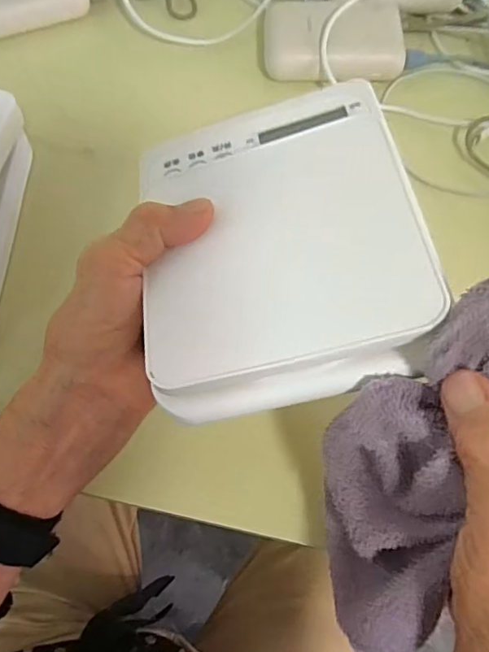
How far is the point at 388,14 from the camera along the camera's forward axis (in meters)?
0.444

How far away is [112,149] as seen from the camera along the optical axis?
410mm

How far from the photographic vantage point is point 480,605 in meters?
0.174

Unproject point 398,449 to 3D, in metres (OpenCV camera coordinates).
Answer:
(0.062, 0.050, 0.217)

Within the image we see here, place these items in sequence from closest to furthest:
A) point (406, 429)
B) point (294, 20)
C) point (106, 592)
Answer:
point (406, 429) → point (294, 20) → point (106, 592)

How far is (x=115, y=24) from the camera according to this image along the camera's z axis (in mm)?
459

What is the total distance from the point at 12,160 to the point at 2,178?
0.066 feet

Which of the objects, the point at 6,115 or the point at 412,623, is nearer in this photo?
the point at 412,623

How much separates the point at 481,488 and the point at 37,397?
18.4 cm

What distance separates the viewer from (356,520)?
0.234 metres

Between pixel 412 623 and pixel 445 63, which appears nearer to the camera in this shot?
pixel 412 623

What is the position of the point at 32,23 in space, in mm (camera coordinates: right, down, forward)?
(-170, -239, 449)

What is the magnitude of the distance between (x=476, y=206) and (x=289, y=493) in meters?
0.249

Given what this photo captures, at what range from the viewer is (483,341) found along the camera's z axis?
0.208 meters

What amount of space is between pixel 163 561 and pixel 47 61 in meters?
0.812

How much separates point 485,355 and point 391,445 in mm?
49

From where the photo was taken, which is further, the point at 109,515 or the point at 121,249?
the point at 109,515

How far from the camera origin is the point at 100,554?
534 mm

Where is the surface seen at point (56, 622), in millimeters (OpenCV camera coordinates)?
(-175, 276, 469)

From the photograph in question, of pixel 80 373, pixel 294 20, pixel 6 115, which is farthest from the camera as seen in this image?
pixel 294 20

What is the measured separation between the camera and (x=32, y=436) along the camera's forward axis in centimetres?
24.1

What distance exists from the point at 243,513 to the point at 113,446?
0.301 ft

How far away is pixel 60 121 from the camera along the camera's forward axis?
1.357 ft
